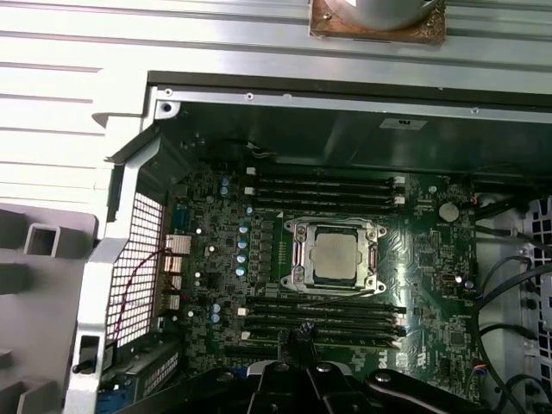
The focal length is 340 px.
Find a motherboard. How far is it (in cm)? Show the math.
Location: (360, 254)
Opposite edges: (165, 265), (474, 286)
Size in pixels = √((474 - 165)² + (286 - 265)²) = 310 px
True size ≈ 30.0 cm
Distance from the camera = focal length × true size / size in pixels = 340 × 30.0 / 310 = 32.9 cm
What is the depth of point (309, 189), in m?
0.352
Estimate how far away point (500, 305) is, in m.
0.348
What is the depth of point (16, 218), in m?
0.352
